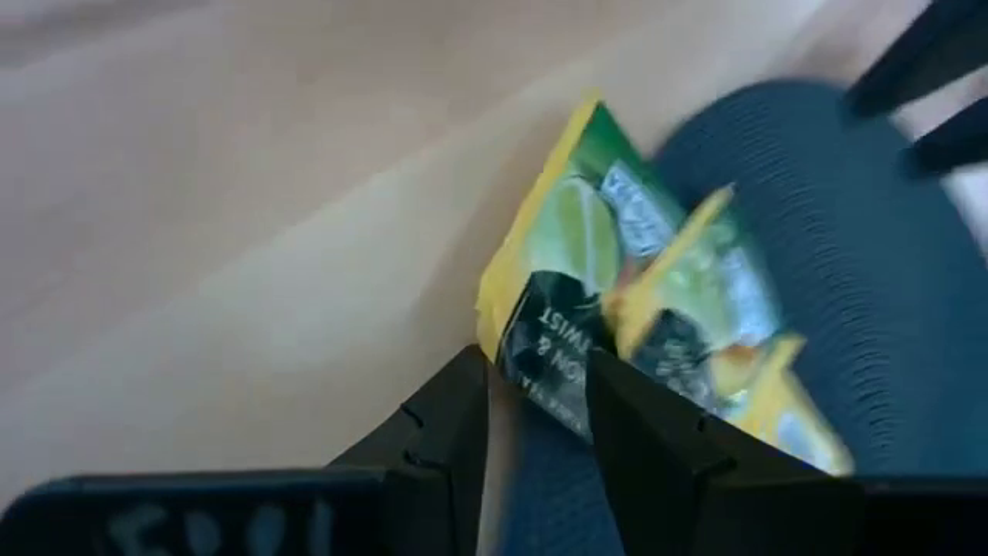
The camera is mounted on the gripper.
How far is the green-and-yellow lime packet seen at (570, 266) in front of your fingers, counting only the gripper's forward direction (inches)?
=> 0.5
